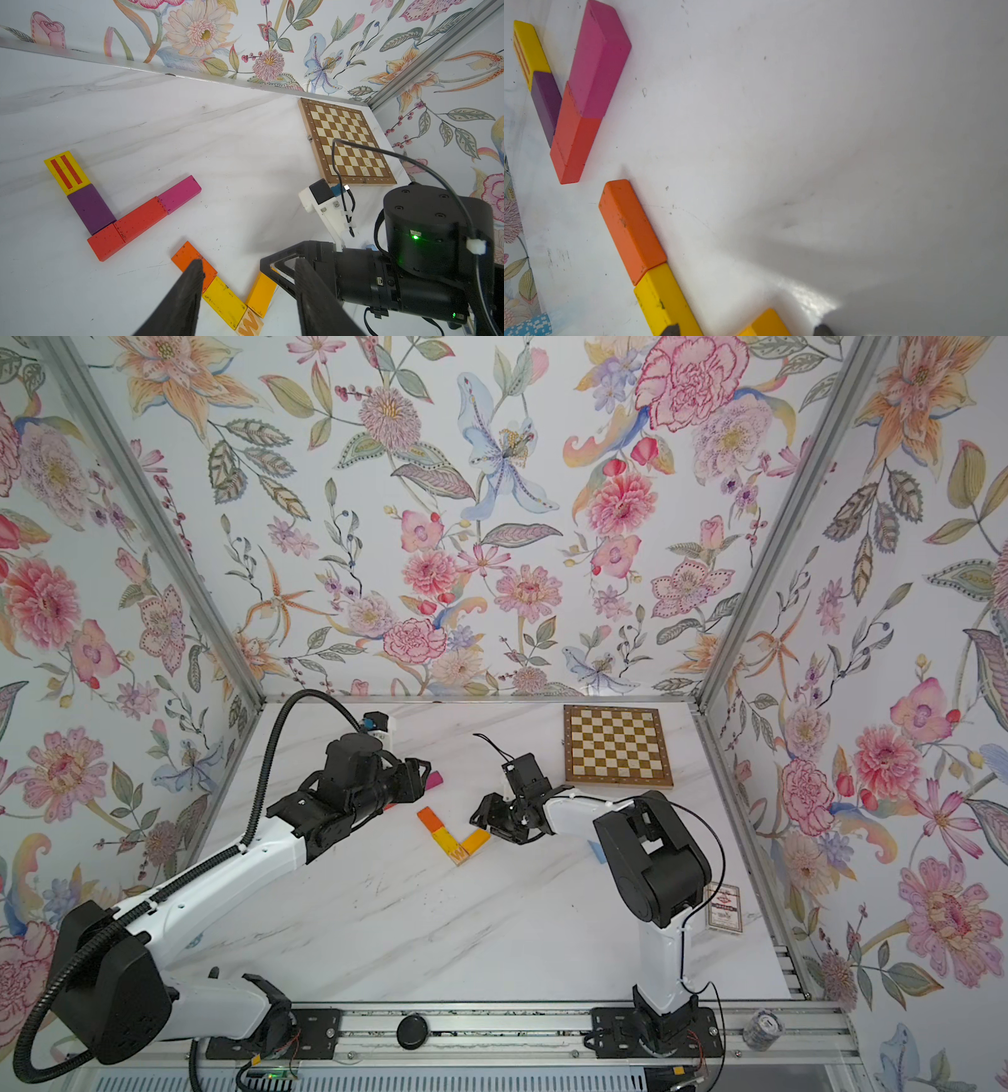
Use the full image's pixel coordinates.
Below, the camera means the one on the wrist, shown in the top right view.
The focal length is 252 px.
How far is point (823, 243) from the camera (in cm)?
8.9
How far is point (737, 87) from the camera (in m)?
0.099
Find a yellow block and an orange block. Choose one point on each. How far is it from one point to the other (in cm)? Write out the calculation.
Yellow block: pixel (666, 307), depth: about 14.2 cm
Orange block: pixel (630, 229), depth: about 15.2 cm
Offset in the image plane: about 4.7 cm
Depth offset = 15.2 - 14.2 = 1.0 cm
Total distance = sqrt(offset in the image plane^2 + depth offset^2) = sqrt(4.7^2 + 1.0^2) = 4.8 cm
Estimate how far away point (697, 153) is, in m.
0.121
